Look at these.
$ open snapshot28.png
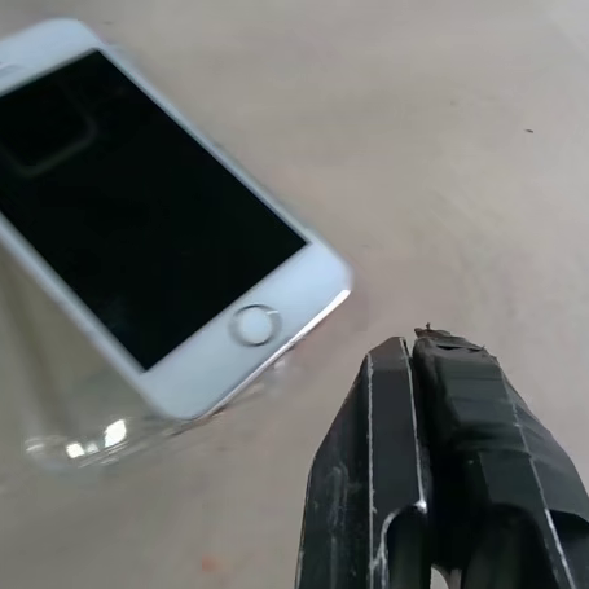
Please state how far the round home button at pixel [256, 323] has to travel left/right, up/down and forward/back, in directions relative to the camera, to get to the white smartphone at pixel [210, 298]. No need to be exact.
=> 0.01 meters to the left, 0.01 meters up, 0.00 meters forward
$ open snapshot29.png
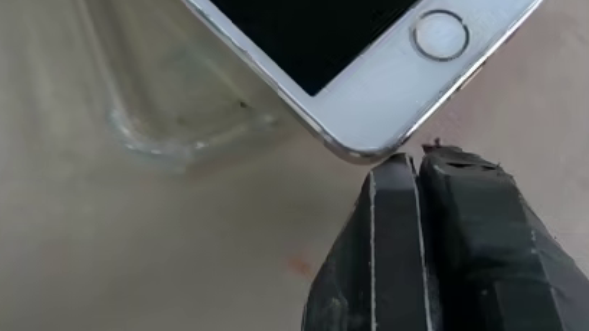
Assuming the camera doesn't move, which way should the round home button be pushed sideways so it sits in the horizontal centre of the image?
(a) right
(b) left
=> (b) left
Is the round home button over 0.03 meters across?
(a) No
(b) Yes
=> (a) No
